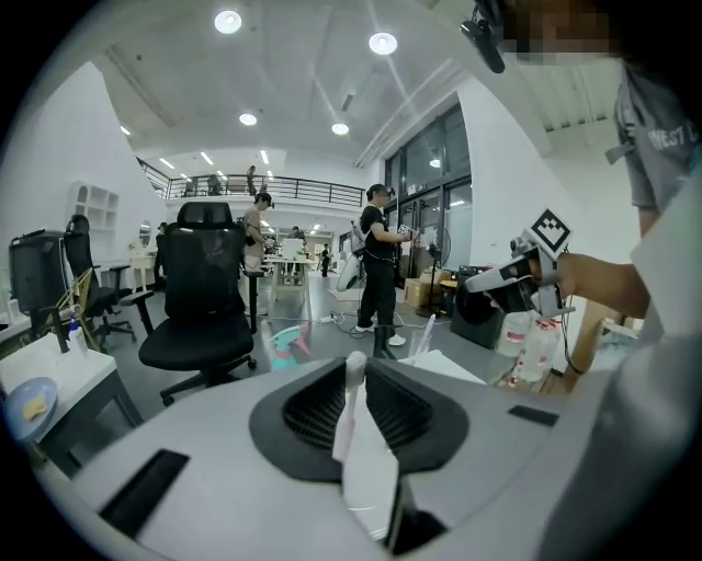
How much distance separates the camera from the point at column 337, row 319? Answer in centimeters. 211.5
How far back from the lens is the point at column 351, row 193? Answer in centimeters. 603.2
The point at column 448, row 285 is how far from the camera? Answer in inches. 97.5
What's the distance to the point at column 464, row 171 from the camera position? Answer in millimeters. 2463
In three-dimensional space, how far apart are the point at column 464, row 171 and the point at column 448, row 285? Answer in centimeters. 223.7
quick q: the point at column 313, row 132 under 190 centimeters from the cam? No
